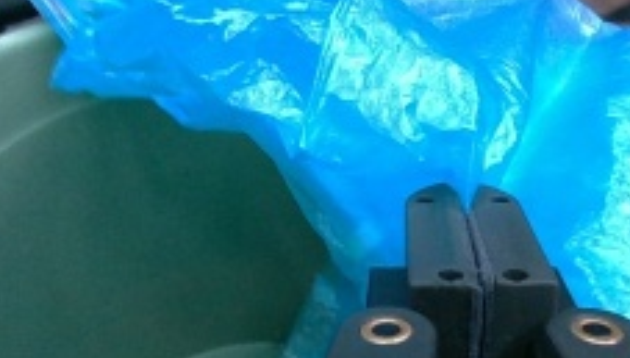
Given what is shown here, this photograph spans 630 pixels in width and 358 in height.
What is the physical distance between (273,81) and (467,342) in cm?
9.3

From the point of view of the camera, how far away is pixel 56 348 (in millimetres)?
239

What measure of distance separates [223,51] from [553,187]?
0.295ft

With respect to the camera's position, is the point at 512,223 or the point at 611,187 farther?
the point at 611,187

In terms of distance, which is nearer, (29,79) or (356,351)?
(356,351)

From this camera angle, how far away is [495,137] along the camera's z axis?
138mm

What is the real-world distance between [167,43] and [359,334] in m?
0.122

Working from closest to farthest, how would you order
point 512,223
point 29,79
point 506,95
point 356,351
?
point 356,351 < point 512,223 < point 506,95 < point 29,79

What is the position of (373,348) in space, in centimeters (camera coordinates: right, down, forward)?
(0.7, 1.9, 6.8)

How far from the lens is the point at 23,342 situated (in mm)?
221

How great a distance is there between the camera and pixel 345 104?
0.451 feet

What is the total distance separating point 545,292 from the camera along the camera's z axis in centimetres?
7.6

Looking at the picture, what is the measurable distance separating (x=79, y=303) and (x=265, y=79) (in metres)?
0.142

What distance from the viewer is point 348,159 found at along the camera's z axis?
0.135 m

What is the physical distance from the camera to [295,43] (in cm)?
15.5

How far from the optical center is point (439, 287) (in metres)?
0.078

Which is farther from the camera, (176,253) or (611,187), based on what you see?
(176,253)

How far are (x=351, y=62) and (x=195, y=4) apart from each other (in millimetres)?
53

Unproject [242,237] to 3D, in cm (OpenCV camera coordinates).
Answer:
(-3.1, 2.6, 27.4)

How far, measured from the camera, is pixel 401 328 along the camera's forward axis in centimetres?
7.2

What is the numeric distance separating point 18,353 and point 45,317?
0.019 metres

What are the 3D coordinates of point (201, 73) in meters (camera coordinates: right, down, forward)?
(-0.028, -0.027, 0.162)

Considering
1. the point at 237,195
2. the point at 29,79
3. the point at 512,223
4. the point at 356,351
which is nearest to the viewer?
the point at 356,351
